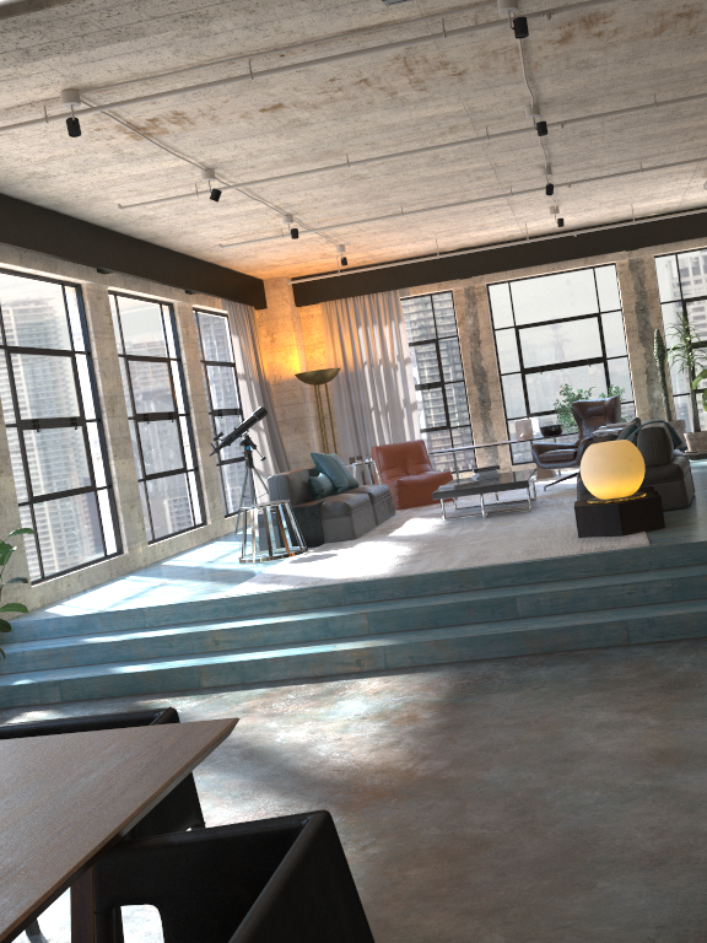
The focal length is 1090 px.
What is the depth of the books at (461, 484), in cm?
1052.5
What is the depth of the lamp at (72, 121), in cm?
636.0
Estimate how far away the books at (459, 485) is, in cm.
1052.6
